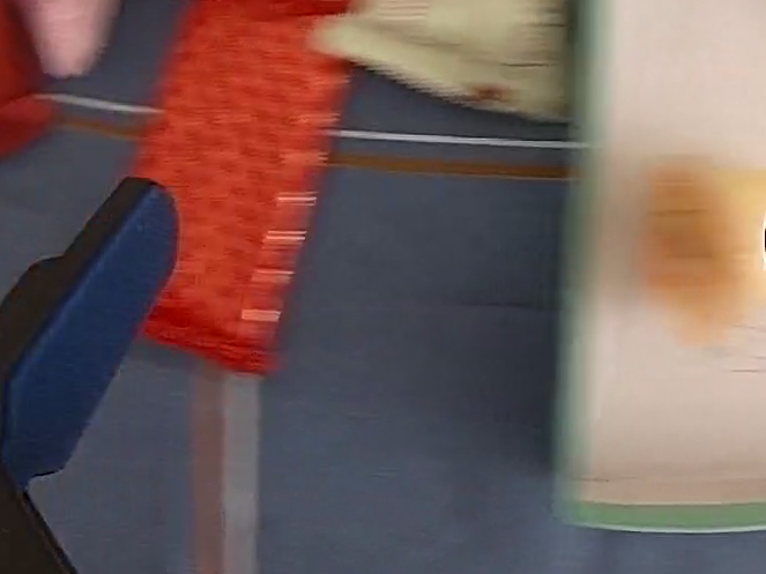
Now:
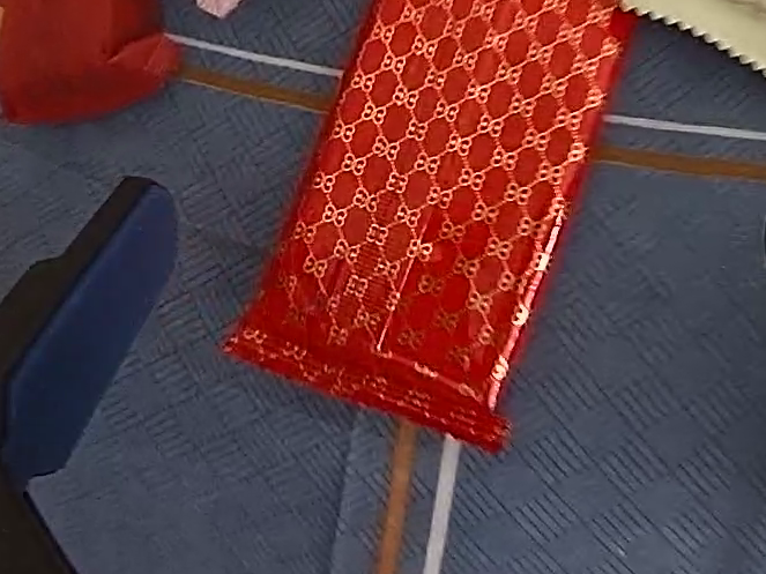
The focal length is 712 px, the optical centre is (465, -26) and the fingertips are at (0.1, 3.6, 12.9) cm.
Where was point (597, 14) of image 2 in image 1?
[316, 57]
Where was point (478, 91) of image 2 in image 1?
[237, 119]
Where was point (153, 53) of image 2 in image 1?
[31, 107]
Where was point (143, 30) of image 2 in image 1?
[22, 91]
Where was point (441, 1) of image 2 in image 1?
[213, 57]
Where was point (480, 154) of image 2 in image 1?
[240, 165]
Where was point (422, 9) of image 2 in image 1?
[201, 63]
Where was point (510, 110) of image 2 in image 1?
[257, 131]
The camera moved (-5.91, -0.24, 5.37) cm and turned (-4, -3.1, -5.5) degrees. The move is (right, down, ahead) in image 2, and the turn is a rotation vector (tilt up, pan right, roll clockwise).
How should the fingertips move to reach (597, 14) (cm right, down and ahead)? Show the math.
In image 1: (316, 57)
Lens distortion: small
With the camera's turn undone = (316, 57) rotated by (4, 3.1, 5.5) degrees = (352, -6)
Parallax in x = 352 - 597 = -245 px
Pixels from centre = 352 - 465 = -113 px
Depth = (focal length * move right - pixels from centre * move ahead) / parallax = (712 * (-5.91) - (-113) * 5.37) / (-245) = (-4207.92 - (-606.81)) / (-245) = -3601.11 / (-245) = 14.7 cm
Right of the camera = (x - centre x) * depth / focal length = (597 - 465) * 14.7 / 712 = 2.7 cm
Down from the camera = (y - centre y) * depth / focal length = (14 - (-26)) * 14.7 / 712 = 0.8 cm
From the fingertips = (right, down, depth) - fingertips = (2.7, 0.8, 14.7) - (0.1, 3.6, 12.9) = (2.6, -2.8, 1.8) cm
Between the fingers? no
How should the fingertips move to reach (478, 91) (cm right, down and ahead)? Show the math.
In image 1: (237, 119)
Lens distortion: too large to triangulate
Depth ≈ 14.1 cm
Right of the camera = (x - centre x) * depth / focal length = (478 - 465) * 14.1 / 712 = 0.3 cm
Down from the camera = (y - centre y) * depth / focal length = (91 - (-26)) * 14.1 / 712 = 2.3 cm
From the fingertips = (right, down, depth) - fingertips = (0.3, 2.3, 14.1) - (0.1, 3.6, 12.9) = (0.2, -1.3, 1.2) cm
Between the fingers? maybe
